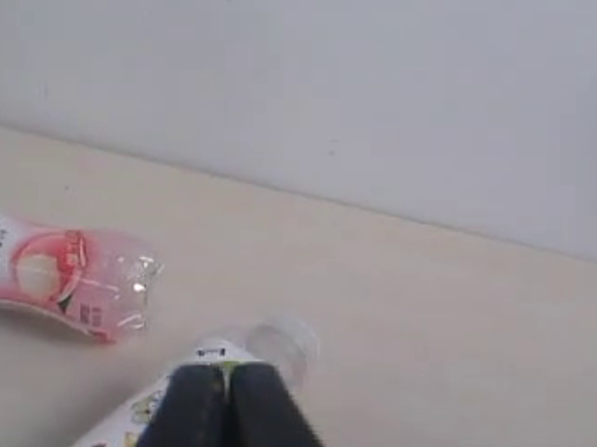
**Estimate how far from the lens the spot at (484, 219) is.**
Somewhere near 70.8 cm.

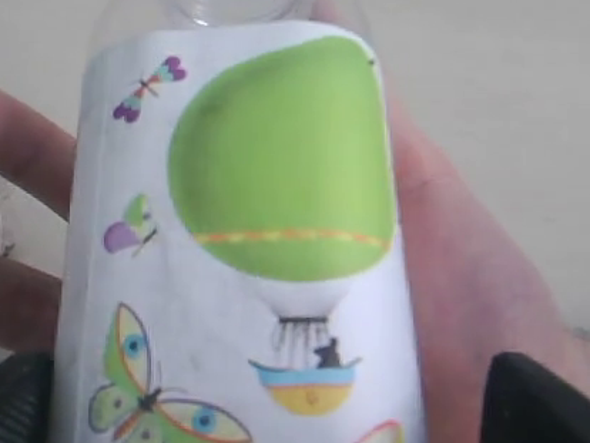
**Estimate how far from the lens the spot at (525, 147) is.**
Somewhere near 35.2 cm.

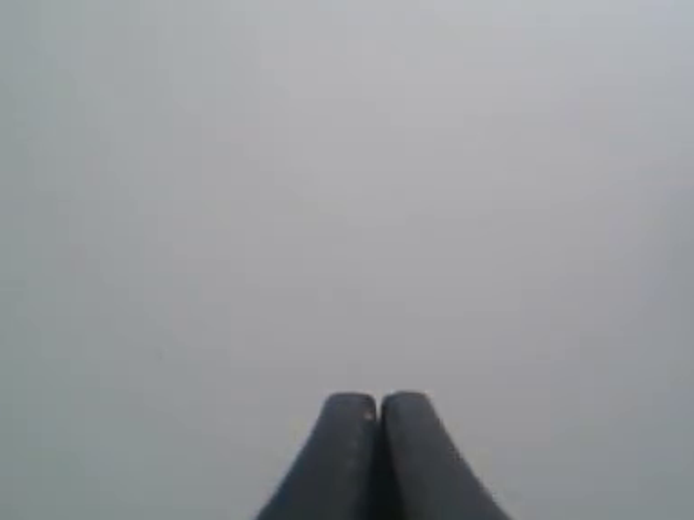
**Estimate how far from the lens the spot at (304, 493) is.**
Somewhere near 9.3 cm.

